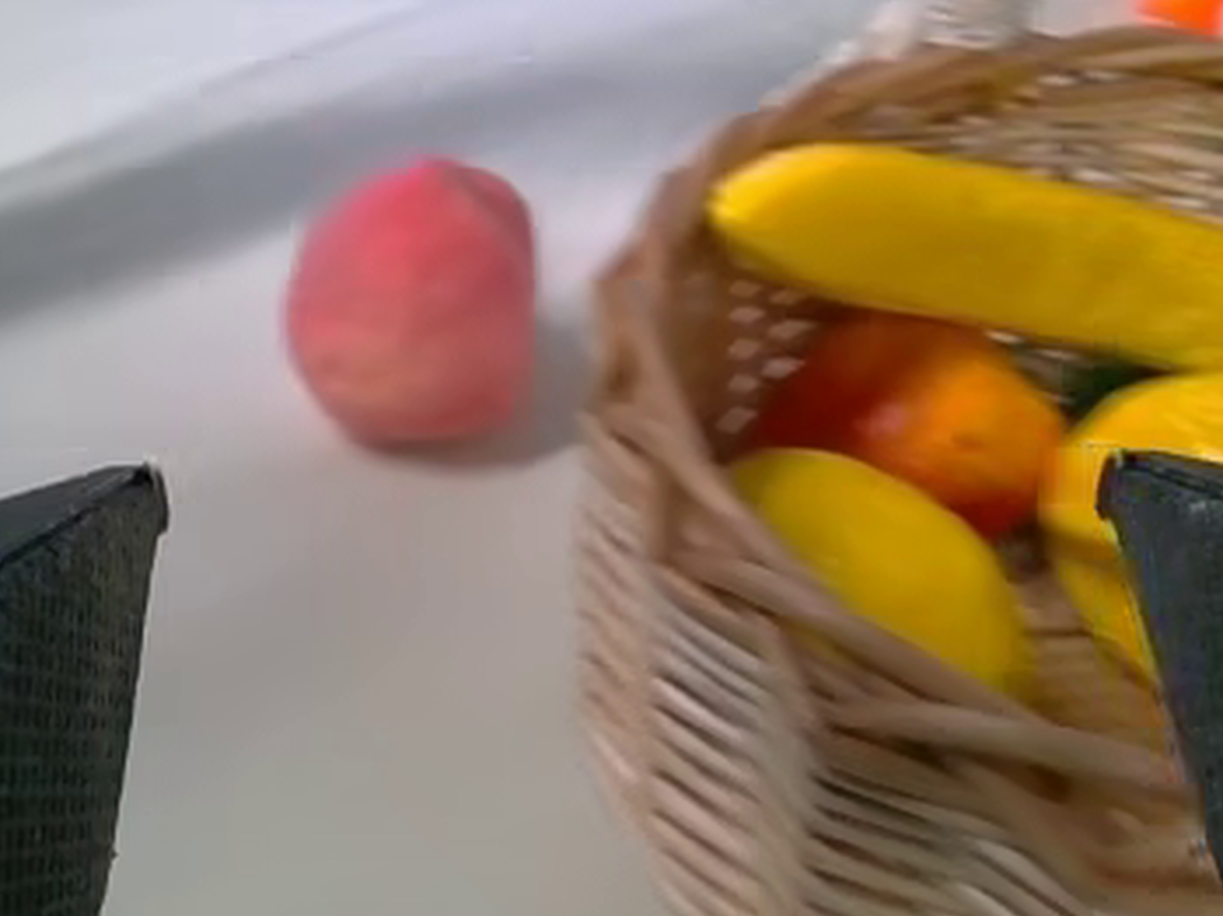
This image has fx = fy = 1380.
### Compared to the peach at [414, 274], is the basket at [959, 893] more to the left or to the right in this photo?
Right

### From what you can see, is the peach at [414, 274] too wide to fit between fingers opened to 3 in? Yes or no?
No

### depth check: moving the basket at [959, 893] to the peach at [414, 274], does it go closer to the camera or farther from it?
Farther

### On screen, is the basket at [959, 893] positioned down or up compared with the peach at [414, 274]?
Down

